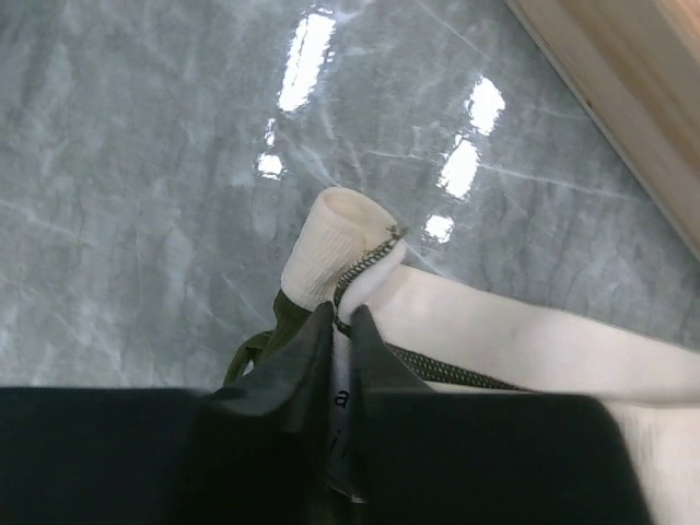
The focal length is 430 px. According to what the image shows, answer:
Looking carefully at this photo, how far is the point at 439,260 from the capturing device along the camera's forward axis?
153 millimetres

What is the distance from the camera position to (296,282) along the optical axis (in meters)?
0.147

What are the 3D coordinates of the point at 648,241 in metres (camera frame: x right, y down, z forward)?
(0.102, -0.007, 0.150)

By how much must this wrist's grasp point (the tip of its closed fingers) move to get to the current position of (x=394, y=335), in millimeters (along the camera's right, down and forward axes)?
(18, 8, 4)

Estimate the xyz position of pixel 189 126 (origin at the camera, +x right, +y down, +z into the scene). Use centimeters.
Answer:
(-5.9, -4.7, 14.9)

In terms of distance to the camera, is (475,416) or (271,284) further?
(271,284)

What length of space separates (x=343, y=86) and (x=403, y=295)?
0.246 feet

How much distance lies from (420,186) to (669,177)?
7.7 centimetres

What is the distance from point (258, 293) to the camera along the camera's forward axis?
0.511ft

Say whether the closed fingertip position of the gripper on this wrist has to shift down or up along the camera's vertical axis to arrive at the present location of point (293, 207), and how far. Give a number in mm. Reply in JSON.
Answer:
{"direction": "up", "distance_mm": 37}

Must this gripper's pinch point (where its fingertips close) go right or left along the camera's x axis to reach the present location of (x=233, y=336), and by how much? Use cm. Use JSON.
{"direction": "left", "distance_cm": 4.1}

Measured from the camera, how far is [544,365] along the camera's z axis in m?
0.152

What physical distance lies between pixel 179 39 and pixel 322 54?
49mm

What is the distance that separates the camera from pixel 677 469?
14.9cm

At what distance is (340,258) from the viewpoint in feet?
0.465

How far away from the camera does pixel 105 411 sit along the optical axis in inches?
1.30

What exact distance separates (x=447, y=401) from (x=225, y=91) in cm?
14.4

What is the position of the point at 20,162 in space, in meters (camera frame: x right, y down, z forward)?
(-0.121, -0.035, 0.153)

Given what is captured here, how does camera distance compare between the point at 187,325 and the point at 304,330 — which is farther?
the point at 187,325

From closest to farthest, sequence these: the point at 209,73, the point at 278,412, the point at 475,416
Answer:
the point at 475,416
the point at 278,412
the point at 209,73

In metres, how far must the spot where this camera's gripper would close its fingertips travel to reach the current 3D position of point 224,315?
0.044

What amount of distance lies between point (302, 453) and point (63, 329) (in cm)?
13.6

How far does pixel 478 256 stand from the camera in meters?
0.152

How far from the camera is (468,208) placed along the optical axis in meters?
0.150

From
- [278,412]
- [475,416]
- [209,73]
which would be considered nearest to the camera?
[475,416]

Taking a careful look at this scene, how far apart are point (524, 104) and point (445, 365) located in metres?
0.094
